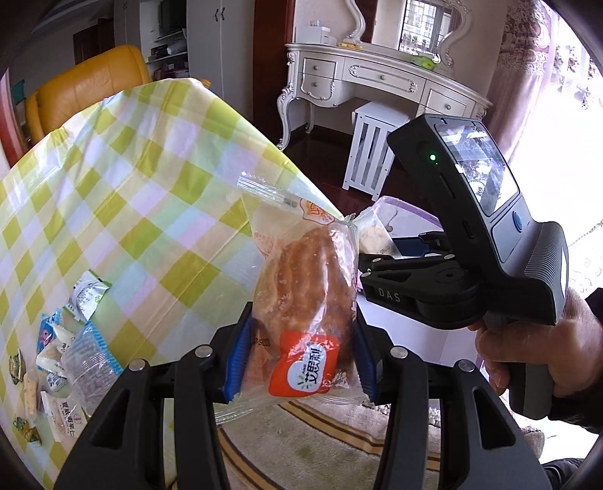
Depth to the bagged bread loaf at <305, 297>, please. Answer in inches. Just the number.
3.8
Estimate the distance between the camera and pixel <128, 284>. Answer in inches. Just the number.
8.7
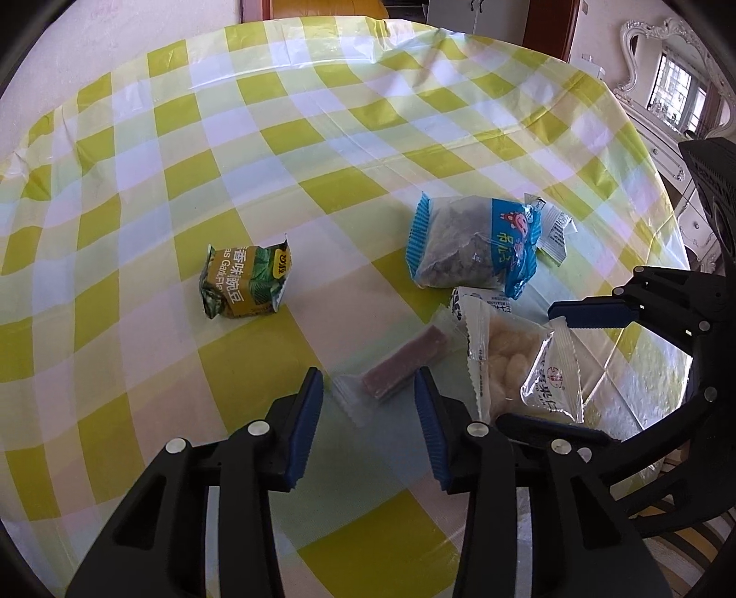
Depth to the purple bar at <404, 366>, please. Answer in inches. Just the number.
5.2
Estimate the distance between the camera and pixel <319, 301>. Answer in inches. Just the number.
6.1
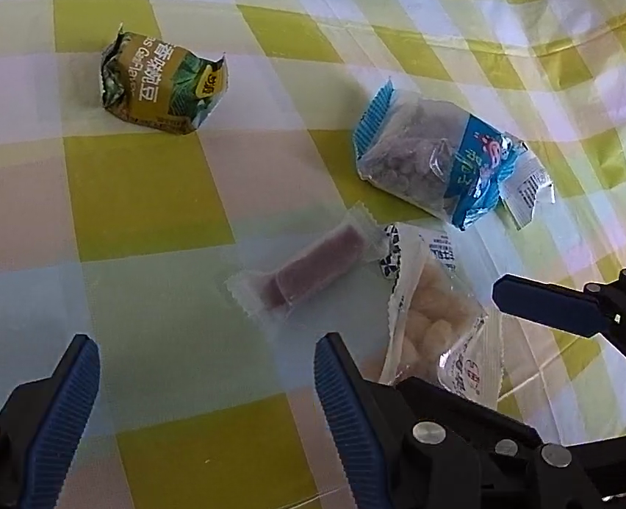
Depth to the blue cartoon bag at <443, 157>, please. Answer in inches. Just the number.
7.6
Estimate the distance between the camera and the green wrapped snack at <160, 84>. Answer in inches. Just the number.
6.2
